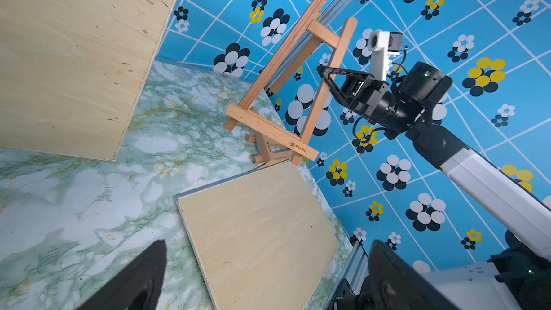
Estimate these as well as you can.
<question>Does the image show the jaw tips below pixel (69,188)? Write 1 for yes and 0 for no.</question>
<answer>1</answer>
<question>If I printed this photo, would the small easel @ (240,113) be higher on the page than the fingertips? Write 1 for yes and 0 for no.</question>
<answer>1</answer>
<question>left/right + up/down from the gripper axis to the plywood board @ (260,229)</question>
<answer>0.6 cm left, 32.9 cm down</answer>
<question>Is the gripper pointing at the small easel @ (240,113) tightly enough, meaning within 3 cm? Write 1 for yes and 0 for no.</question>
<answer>0</answer>
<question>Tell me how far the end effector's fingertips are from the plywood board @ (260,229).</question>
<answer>About 43.6 cm</answer>
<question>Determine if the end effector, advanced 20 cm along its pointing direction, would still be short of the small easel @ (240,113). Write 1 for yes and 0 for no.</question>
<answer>1</answer>
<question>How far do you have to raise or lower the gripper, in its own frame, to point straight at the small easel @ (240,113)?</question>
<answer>6.3 cm down</answer>
